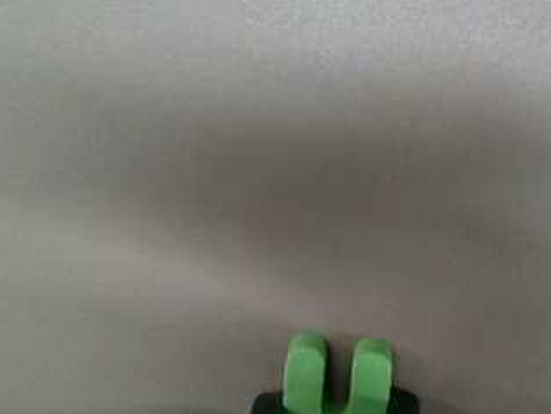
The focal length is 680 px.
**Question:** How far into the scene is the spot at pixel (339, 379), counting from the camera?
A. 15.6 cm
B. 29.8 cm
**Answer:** A.

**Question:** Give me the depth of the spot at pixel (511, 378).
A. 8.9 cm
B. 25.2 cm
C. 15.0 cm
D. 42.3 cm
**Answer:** C.

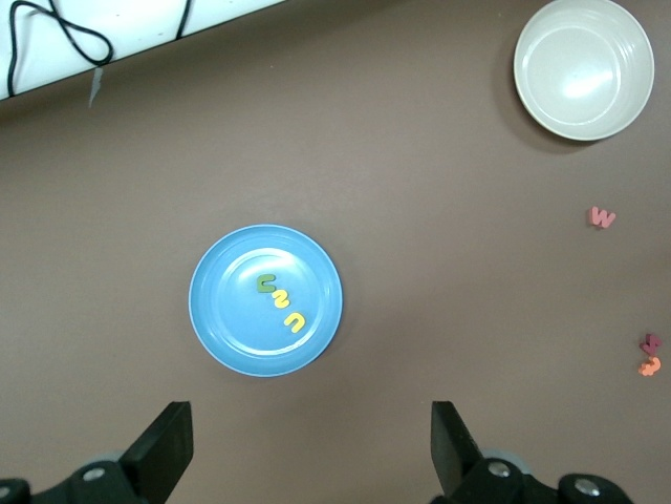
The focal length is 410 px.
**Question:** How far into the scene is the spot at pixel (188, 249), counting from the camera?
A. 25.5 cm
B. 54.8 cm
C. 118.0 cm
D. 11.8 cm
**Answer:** B.

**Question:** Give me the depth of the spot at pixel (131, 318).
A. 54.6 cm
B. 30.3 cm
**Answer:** A.

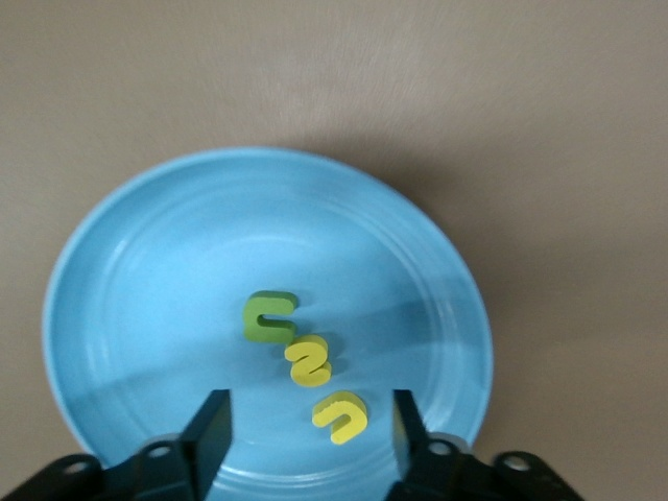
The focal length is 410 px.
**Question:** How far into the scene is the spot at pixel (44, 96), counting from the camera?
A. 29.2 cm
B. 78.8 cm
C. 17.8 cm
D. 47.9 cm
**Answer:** C.

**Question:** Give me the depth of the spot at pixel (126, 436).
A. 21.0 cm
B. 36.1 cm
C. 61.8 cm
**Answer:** A.

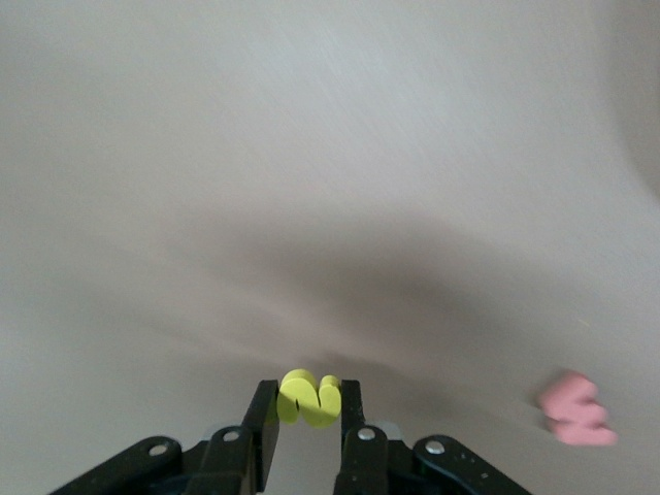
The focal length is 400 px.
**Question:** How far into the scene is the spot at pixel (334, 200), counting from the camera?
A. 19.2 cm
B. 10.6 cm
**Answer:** A.

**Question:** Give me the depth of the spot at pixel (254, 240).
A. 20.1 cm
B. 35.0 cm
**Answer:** A.

